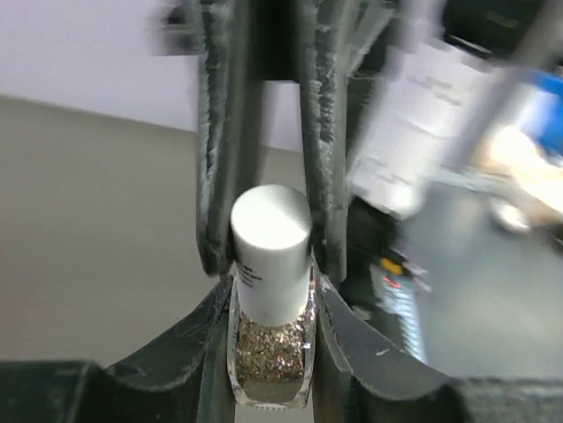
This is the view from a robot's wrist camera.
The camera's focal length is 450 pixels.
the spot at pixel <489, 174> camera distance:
91.6 centimetres
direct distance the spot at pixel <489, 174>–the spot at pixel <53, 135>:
81.9 centimetres
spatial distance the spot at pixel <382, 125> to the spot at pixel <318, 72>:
44.8 centimetres
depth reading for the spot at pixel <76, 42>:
75.3 centimetres
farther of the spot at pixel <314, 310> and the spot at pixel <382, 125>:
The spot at pixel <382, 125>
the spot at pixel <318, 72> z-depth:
8.4 centimetres
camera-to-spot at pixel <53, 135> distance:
73.1 centimetres
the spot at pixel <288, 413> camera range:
49.3 centimetres
